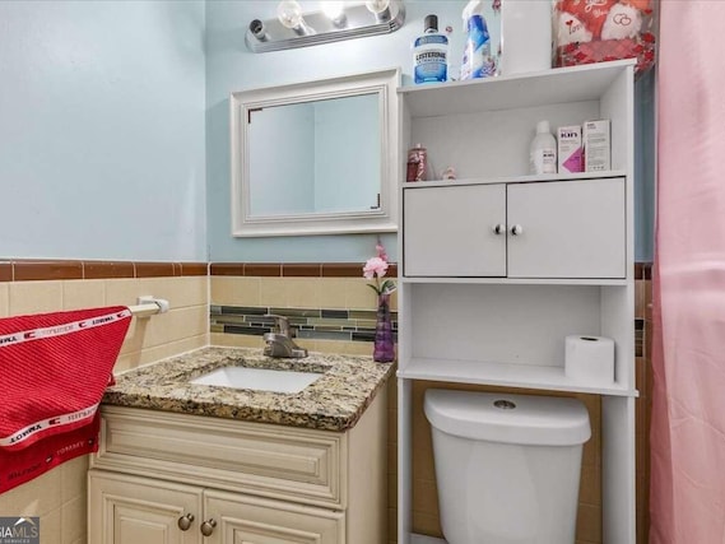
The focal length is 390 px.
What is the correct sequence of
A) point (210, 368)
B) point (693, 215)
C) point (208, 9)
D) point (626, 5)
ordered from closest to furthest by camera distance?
point (693, 215), point (626, 5), point (210, 368), point (208, 9)

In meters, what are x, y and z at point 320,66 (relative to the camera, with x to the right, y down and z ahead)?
(-0.15, -0.73, 1.39)

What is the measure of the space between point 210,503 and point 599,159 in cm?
130

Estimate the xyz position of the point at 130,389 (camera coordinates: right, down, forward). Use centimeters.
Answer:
(-58, 29, 97)

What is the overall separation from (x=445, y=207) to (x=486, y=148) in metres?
0.31

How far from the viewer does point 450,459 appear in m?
1.05

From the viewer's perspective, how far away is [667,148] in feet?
3.05

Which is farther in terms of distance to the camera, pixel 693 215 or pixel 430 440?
pixel 430 440

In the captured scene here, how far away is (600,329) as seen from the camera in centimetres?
113

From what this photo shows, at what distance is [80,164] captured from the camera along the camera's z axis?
103 cm

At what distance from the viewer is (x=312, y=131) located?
1.39 meters

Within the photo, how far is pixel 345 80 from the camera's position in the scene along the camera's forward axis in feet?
4.39

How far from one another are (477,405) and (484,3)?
124 centimetres

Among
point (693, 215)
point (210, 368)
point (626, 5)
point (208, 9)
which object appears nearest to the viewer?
point (693, 215)

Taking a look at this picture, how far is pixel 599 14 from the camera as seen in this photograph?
997 mm

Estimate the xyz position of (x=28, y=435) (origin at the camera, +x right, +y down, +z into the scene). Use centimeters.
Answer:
(-67, 33, 79)

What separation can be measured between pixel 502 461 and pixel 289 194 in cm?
108

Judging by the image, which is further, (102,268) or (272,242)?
(272,242)

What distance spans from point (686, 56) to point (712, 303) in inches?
21.3

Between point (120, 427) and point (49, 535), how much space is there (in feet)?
0.93

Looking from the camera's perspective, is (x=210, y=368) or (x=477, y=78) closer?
(x=477, y=78)

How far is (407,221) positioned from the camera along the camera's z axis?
1.08 meters

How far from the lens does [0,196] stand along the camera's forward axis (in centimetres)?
85
